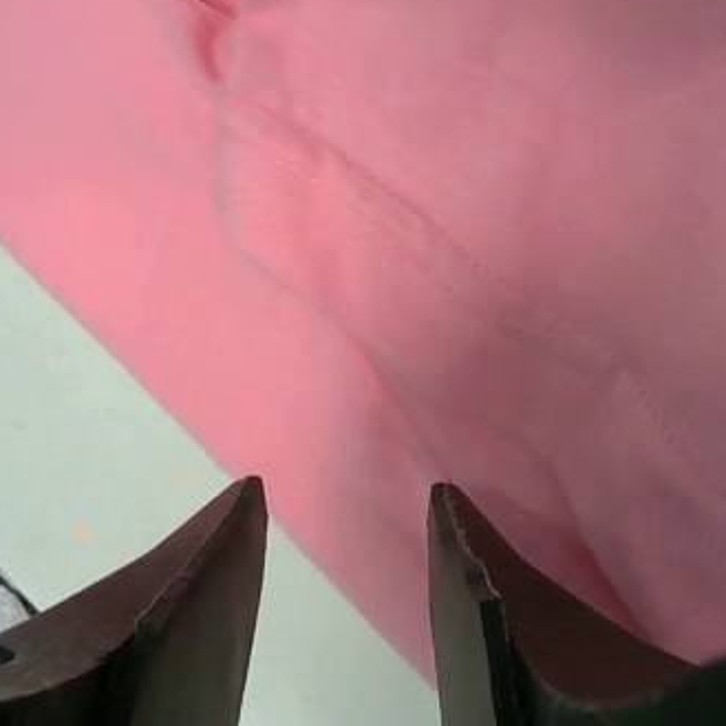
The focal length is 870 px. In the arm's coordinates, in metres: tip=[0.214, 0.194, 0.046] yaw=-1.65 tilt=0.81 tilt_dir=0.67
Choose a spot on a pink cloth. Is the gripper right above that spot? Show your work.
Pink cloth: at (634, 201)
Going straight down, the gripper lands at: (439, 448)
Offset right in the picture ≈ 0.036 m
Offset up in the picture ≈ 0.051 m
Picture right, in the arm's axes = (cos(yaw), sin(yaw)) = (cos(-1.65), sin(-1.65)) = (-0.079, -0.997)
Picture up, in the arm's axes = (-sin(yaw), cos(yaw)) = (0.997, -0.079)
Move = offset right · picture right + offset up · picture up = 0.036 · (-0.079, -0.997) + 0.051 · (0.997, -0.079) = (0.048, -0.040) m
New position = tip + move = (0.214, 0.194) + (0.048, -0.040) = (0.262, 0.154) m
Distance to move = √(0.048² + (-0.040)²) = 0.062 m
Lined up (within 0.02 m)? 0.062 ≥ 0.02, so no
